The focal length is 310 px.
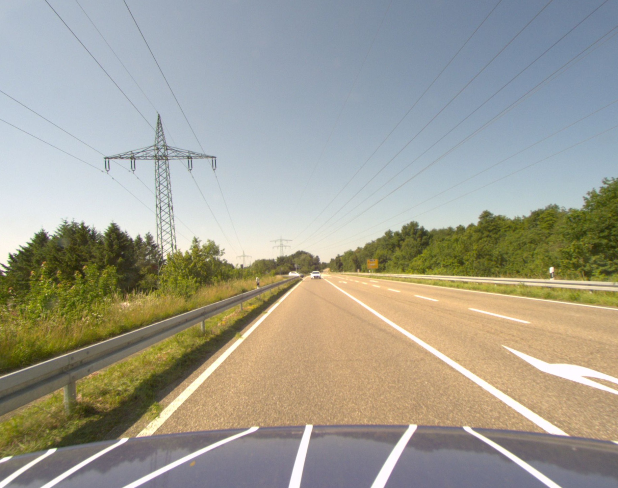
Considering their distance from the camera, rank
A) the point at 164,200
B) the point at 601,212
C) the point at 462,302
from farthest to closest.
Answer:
the point at 164,200, the point at 601,212, the point at 462,302

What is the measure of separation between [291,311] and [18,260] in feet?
265

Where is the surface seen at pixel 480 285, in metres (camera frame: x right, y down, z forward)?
(10.85, 2.67, 19.30)

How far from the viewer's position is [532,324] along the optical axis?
8373 mm

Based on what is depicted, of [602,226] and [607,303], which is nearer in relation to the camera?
[607,303]

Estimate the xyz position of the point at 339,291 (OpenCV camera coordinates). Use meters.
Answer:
(2.39, 3.74, 23.70)

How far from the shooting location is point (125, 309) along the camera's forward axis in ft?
36.9

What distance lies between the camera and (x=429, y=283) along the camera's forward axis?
26.5 m

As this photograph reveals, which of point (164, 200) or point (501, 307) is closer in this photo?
point (501, 307)

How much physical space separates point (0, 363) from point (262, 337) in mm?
5104

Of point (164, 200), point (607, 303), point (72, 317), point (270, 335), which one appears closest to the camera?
point (270, 335)

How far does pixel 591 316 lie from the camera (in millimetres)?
9294

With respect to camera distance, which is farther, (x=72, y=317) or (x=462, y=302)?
(x=462, y=302)

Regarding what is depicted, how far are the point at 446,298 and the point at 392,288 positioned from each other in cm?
938

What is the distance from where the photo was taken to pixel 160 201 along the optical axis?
44392 millimetres

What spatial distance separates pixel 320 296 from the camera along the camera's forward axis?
63.3 ft

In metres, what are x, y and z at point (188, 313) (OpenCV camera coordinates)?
(-5.64, 3.29, 14.17)

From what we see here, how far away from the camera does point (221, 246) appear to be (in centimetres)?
4222

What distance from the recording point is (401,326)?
8710 millimetres

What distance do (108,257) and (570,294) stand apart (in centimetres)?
5563

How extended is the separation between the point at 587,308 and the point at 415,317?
6224 millimetres

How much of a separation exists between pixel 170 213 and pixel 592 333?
44641 mm

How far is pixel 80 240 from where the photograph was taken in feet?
178
